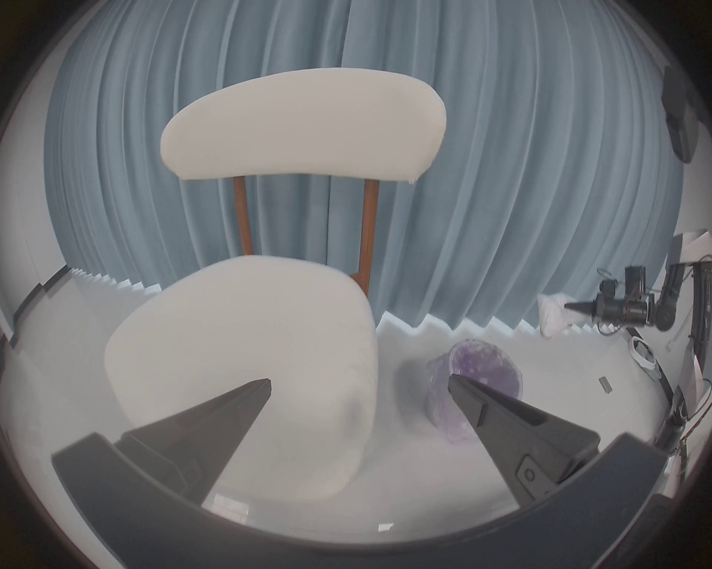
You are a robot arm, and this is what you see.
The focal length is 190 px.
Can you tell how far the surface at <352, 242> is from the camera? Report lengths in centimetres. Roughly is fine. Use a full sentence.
In camera coordinates, the surface at <352, 242> has a depth of 64cm.
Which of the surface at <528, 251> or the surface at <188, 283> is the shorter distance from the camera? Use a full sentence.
The surface at <528, 251> and the surface at <188, 283> differ in depth, and the closer of them is the surface at <188, 283>.
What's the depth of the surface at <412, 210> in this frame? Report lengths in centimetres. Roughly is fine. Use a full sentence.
The depth of the surface at <412, 210> is 61cm.
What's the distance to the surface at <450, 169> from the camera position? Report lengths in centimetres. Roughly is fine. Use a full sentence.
The distance from the camera to the surface at <450, 169> is 48cm.
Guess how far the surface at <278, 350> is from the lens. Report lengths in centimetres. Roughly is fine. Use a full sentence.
The range from the camera to the surface at <278, 350> is 21cm.
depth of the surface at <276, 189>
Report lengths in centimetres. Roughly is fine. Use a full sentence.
The z-distance from the camera to the surface at <276, 189> is 50cm.
